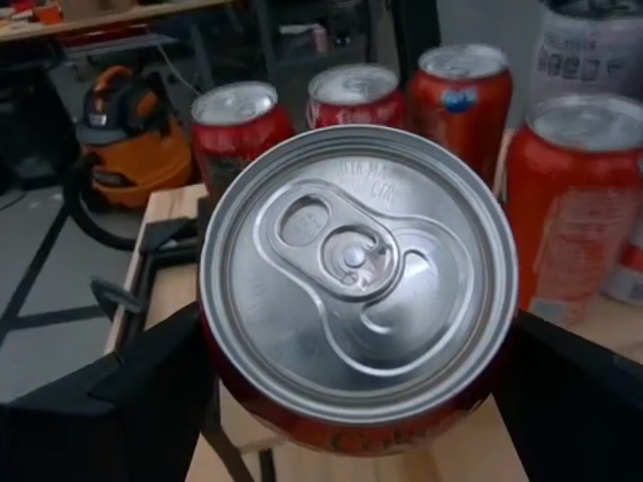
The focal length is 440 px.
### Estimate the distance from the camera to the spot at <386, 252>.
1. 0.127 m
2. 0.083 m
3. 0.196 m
2.

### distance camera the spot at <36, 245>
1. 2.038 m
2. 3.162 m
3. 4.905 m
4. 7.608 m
1.

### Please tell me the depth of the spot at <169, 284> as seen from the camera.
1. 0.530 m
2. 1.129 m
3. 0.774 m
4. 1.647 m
1.

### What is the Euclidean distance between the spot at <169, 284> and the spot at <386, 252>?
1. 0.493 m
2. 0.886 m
1.

